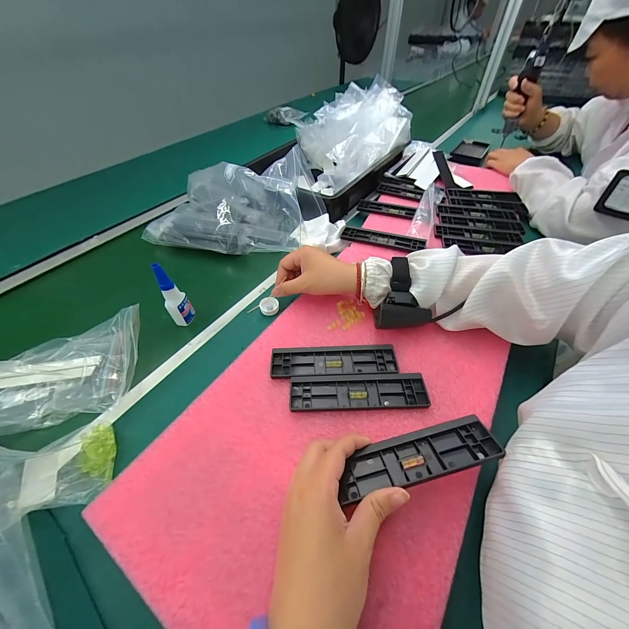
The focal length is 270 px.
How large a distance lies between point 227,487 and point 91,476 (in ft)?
0.49

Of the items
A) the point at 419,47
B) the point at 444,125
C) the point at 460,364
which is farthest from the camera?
the point at 419,47

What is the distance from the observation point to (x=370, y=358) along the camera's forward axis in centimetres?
35.1

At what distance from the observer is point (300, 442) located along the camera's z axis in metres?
0.29

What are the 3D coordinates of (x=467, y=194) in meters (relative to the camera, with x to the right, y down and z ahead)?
(0.364, -0.285, 0.640)

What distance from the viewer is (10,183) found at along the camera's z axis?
103.0 cm

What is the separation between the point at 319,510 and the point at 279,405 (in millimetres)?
135

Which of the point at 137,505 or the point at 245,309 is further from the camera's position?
the point at 245,309

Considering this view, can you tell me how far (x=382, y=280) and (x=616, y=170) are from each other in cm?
51.3

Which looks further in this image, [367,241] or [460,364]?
[367,241]

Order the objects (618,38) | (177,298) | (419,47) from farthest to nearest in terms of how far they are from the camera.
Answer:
(419,47) > (618,38) > (177,298)

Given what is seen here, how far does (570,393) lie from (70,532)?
474 mm

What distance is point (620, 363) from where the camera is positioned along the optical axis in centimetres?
21.0

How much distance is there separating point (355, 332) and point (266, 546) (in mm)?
253

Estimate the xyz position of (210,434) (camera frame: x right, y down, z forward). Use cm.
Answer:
(-11.5, 13.2, 29.7)

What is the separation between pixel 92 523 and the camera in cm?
24.4

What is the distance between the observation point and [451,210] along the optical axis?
1.946 ft

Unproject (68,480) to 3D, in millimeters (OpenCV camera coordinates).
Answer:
(-248, 168, 272)

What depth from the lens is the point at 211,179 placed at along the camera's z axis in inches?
24.70

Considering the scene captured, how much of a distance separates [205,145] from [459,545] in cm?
125.5

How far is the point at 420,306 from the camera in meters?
0.36

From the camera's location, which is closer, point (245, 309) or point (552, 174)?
point (245, 309)

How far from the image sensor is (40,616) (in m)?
0.22
